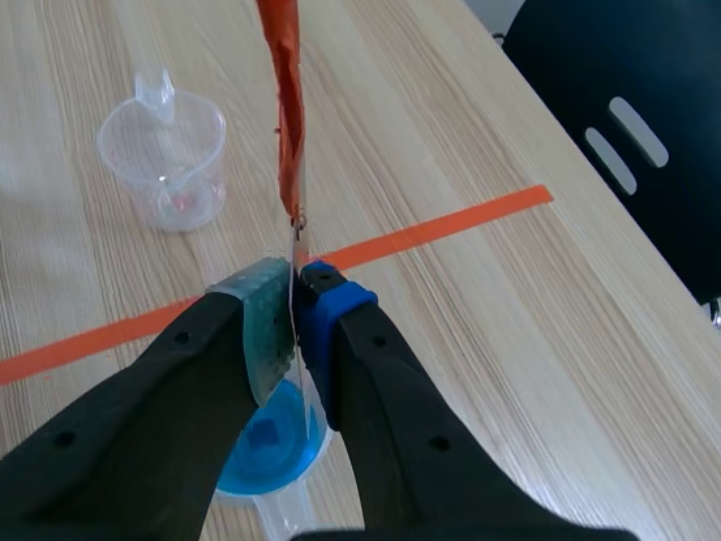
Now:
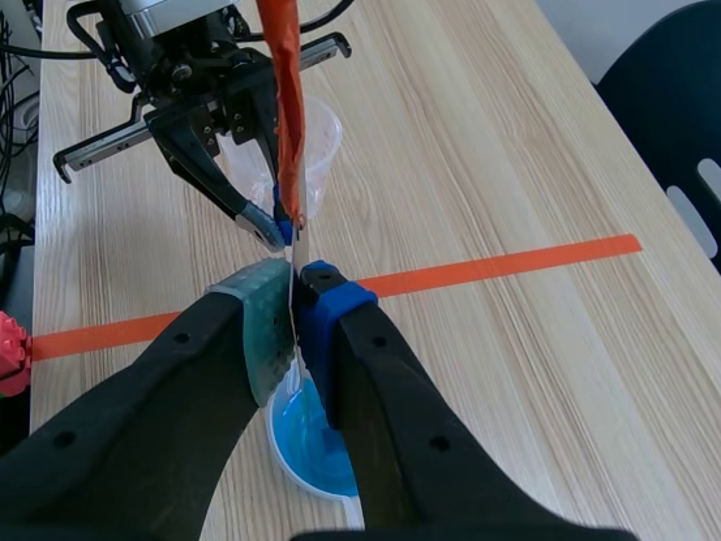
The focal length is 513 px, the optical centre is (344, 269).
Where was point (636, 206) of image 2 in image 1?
[545, 156]
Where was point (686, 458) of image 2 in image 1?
[607, 398]
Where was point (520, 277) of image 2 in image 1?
[434, 244]
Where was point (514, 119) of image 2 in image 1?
[417, 84]
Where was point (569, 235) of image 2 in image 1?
[480, 195]
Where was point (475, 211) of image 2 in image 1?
[384, 184]
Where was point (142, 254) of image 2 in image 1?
[47, 278]
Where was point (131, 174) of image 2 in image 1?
[26, 196]
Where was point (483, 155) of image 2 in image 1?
[388, 126]
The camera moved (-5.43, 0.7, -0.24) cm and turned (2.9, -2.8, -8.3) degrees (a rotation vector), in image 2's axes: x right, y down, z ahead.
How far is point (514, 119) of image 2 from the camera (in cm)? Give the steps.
Match in image 1: (417, 84)
Lens distortion: small
Corrected for the turn = (417, 84) rotated by (-2.9, 2.8, 8.3) degrees = (465, 125)
Shift in x = 465 - 514 = -49 px
Pixels from centre = 465 - 344 = 121 px
Depth = (focal length * move right - pixels from centre * move ahead) / shift = (513 * (-5.43) - 121 * (-0.24)) / (-49) = (-2785.59 - (-29.04)) / (-49) = -2756.55 / (-49) = 56.3 cm
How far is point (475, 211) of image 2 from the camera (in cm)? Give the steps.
Match in image 1: (384, 184)
Lens distortion: small
Corrected for the turn = (384, 184) rotated by (-2.9, 2.8, 8.3) degrees = (419, 218)
Shift in x = 419 - 475 = -56 px
Pixels from centre = 419 - 344 = 75 px
Depth = (focal length * move right - pixels from centre * move ahead) / shift = (513 * (-5.43) - 75 * (-0.24)) / (-56) = (-2785.59 - (-18)) / (-56) = -2767.59 / (-56) = 49.4 cm
